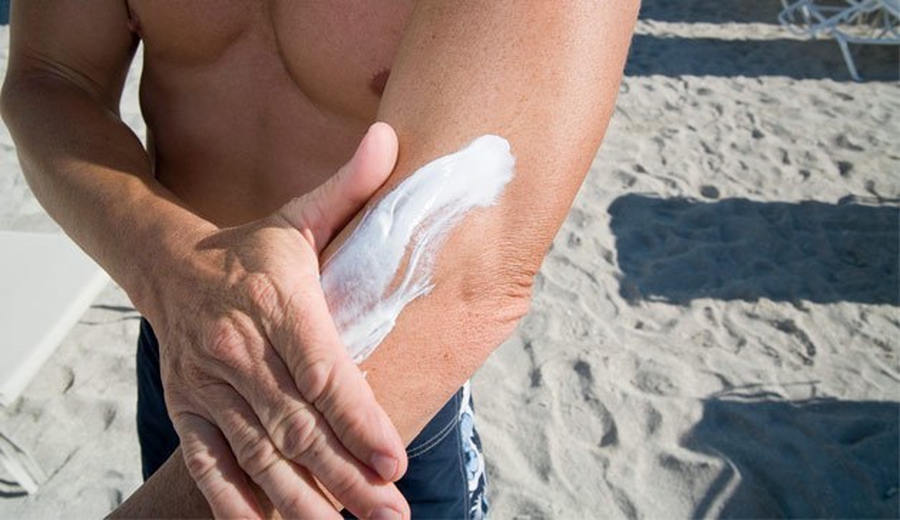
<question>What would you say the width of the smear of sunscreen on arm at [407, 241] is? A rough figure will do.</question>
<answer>44 mm</answer>
